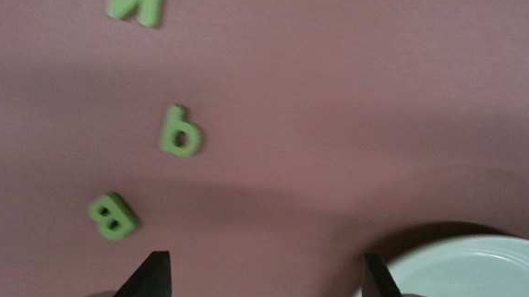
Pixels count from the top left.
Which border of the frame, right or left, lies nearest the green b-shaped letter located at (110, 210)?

Left

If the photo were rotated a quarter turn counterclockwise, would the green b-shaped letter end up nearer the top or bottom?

Bottom

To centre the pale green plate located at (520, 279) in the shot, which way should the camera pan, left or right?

Right

